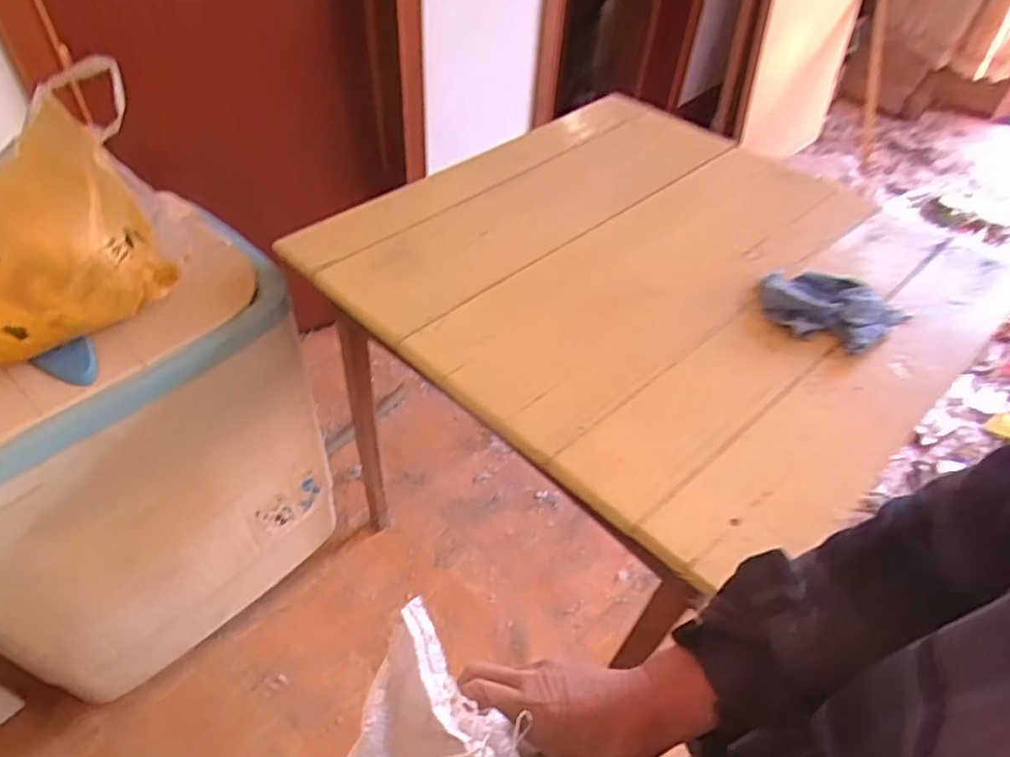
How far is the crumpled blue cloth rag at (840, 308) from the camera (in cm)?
94.4
